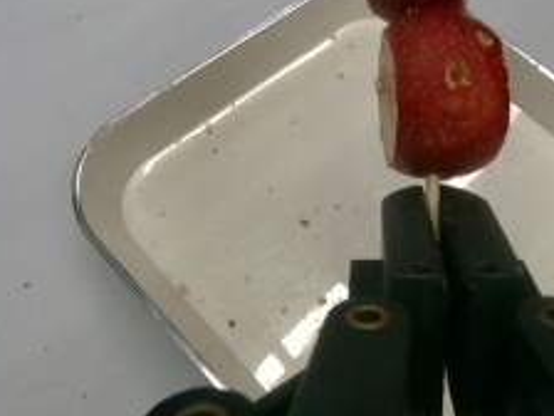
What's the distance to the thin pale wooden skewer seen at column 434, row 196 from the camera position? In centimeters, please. Roughly 9.3 centimeters from the viewpoint.
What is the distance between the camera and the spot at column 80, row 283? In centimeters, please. 17.6 centimeters or so.
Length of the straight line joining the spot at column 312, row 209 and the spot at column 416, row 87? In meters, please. roughly 0.097 meters
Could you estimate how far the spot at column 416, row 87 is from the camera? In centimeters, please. Maybe 8.3 centimeters.
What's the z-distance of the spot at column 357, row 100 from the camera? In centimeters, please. Roughly 19.7 centimeters from the viewpoint.
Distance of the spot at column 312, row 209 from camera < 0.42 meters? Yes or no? yes
